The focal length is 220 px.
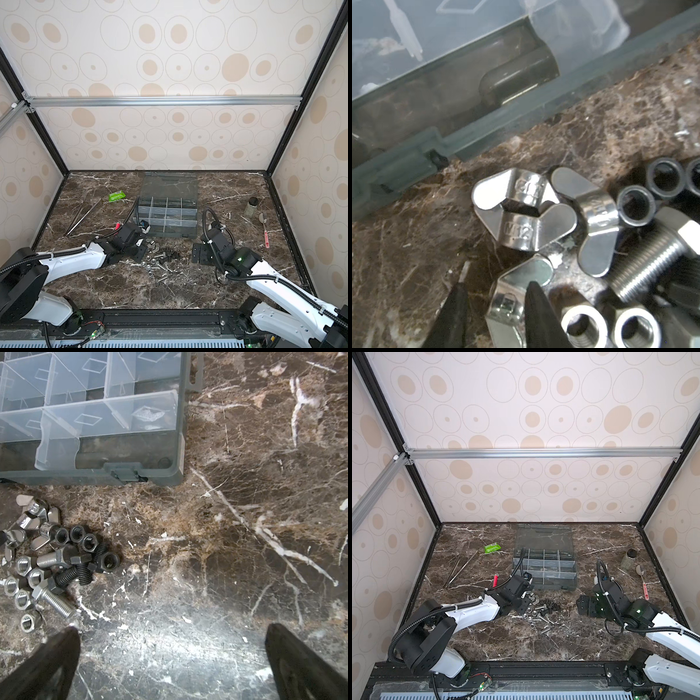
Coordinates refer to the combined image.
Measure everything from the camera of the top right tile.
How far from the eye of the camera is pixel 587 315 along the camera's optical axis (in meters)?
0.119

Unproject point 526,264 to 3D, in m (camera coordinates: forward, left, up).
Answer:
(0.120, 0.001, -0.045)

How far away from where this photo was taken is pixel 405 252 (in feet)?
0.393

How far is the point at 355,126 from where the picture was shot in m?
0.121

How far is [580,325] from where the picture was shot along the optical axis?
4.98 inches

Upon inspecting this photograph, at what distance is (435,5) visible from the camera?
0.096 m

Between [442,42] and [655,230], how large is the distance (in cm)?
15.0

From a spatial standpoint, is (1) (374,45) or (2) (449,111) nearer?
(1) (374,45)

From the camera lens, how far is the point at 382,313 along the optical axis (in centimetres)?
11.5

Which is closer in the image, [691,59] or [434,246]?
[434,246]

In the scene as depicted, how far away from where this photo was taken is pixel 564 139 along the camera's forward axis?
139 mm

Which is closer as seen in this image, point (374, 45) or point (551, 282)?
point (374, 45)

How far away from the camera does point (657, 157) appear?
0.144 m

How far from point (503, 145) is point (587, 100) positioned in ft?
0.192

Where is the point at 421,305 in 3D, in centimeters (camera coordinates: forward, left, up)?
(11.8, 5.9, -6.9)

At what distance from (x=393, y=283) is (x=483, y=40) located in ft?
0.477

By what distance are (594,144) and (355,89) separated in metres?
0.143
